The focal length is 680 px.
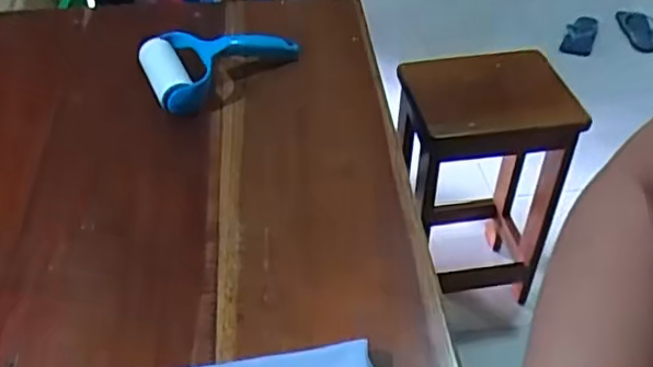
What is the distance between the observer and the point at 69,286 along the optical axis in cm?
59.8

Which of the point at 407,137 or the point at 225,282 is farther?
the point at 407,137

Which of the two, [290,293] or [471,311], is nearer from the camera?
[290,293]

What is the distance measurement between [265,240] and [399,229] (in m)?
0.13

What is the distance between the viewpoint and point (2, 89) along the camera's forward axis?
30.80 inches

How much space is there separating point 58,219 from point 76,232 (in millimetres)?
24

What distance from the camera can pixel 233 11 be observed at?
93.2cm

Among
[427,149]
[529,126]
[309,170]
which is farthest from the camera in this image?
[427,149]

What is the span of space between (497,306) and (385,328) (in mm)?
1082

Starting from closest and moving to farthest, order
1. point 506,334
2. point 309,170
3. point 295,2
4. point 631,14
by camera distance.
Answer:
point 309,170 → point 295,2 → point 506,334 → point 631,14

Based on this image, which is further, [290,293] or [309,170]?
[309,170]

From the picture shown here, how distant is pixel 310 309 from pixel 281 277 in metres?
0.04

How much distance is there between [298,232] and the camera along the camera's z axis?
634 mm

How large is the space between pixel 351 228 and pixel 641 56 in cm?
213.4

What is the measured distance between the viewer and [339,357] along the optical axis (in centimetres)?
51.9

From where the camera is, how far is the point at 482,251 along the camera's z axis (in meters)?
1.74

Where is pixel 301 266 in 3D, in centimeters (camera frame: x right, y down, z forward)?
(-2.2, 7.4, 61.0)

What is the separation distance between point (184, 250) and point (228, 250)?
0.05 meters

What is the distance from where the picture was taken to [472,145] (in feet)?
4.01

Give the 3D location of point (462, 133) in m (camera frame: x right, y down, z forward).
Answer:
(0.238, -0.089, 1.205)

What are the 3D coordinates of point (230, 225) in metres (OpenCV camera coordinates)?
(-0.092, 0.040, 0.645)

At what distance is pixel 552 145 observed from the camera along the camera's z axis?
1259 millimetres

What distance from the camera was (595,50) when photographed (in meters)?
2.41
